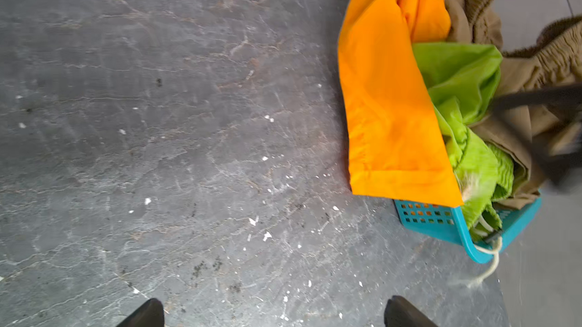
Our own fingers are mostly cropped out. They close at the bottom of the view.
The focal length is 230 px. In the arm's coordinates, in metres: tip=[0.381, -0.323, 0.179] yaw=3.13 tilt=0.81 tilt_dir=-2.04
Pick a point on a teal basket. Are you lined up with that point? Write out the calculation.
Teal basket: pixel (438, 221)
Going straight down, the gripper lands at: (206, 275)
Gap right in the image ~ 0.286 m
Gap up in the image ~ 0.055 m
Image right, in the arm's axes = (cos(yaw), sin(yaw)) = (cos(3.13), sin(3.13)) = (-1.000, 0.012)
Image up, in the arm's axes = (-sin(yaw), cos(yaw)) = (-0.012, -1.000)
Move = gap right * image right + gap up * image up = 0.286 * (-1.000, 0.012) + 0.055 * (-0.012, -1.000) = (-0.287, -0.052) m
New position = tip + move = (0.381, -0.323) + (-0.287, -0.052) = (0.094, -0.375) m
Distance to move = sqrt((-0.287)**2 + (-0.052)**2) = 0.292 m
Lined up (within 0.02 m)? 0.292 >= 0.02, so no
